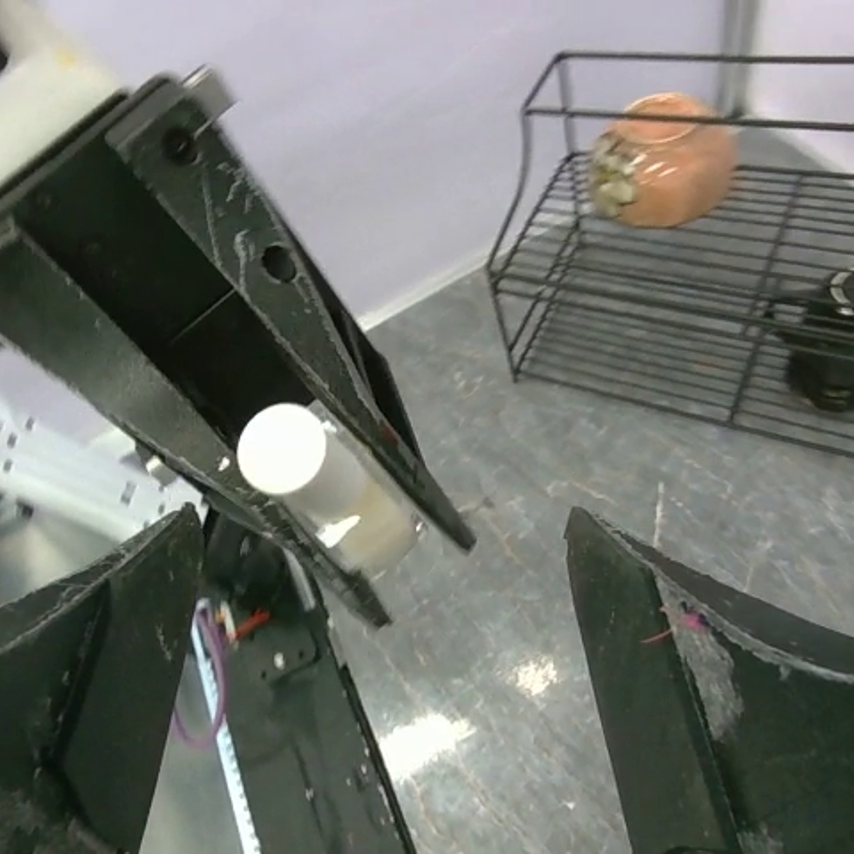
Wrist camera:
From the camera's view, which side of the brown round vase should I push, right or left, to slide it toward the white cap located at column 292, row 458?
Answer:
Right.
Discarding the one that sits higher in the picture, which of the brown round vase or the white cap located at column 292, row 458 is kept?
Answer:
The white cap.
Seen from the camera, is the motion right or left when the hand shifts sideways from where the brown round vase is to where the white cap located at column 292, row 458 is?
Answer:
Left.
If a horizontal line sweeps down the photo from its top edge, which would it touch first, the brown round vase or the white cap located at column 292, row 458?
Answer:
The brown round vase.
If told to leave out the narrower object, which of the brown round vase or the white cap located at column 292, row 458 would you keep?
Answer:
The brown round vase.
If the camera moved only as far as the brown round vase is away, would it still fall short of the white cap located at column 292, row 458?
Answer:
No.
